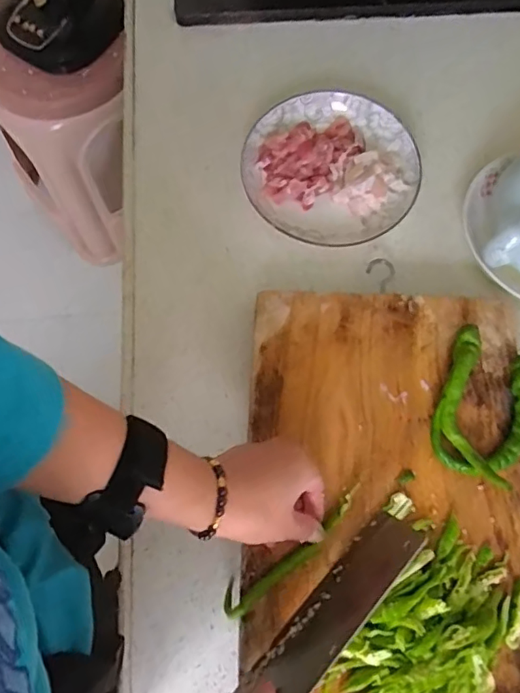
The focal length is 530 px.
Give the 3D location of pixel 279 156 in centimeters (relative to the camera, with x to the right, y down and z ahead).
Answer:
(2.0, -19.3, 54.1)

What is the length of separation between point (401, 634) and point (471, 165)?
458mm

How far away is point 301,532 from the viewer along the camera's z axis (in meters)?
0.40

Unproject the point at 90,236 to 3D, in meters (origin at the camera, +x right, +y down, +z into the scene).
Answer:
(-0.406, -0.263, 1.273)

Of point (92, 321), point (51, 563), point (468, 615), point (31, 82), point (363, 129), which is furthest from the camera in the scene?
point (92, 321)

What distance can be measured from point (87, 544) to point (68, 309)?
1100 millimetres

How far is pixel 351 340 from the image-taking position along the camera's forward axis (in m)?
0.48

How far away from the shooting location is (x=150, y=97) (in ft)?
1.95

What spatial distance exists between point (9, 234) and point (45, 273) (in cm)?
12.2

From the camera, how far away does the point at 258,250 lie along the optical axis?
1.801 ft

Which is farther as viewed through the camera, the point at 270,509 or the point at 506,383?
the point at 506,383

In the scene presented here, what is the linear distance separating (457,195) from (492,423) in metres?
0.25

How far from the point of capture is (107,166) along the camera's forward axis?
107.4 centimetres

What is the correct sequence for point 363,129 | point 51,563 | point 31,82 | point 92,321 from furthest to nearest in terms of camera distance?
point 92,321
point 31,82
point 363,129
point 51,563

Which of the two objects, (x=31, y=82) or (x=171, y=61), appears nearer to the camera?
(x=171, y=61)

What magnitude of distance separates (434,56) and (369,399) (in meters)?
0.42

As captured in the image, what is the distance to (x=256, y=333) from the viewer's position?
0.48 meters

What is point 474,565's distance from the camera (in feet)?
1.38

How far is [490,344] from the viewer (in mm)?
476

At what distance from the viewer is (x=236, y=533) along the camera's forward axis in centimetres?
34.6

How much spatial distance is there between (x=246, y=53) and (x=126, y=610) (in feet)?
1.94

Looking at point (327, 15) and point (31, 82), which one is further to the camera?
point (31, 82)

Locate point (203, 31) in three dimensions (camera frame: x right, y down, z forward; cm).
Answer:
(-6.5, -36.5, 61.8)
